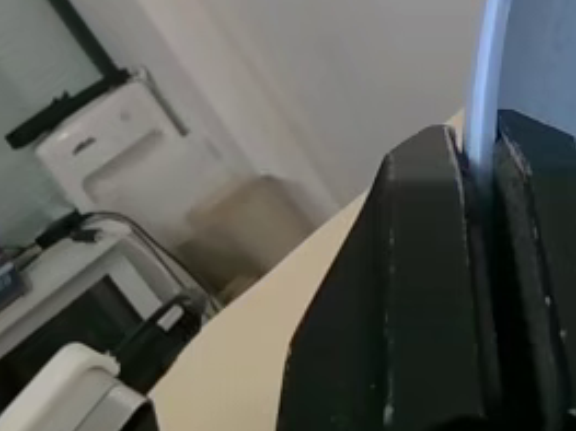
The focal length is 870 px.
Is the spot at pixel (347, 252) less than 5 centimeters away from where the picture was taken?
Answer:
No
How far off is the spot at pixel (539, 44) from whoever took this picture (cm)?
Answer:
10.7
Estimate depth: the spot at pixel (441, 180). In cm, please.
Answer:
7.7
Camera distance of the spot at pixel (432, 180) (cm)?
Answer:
7.7
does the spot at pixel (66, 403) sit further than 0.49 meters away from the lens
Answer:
No
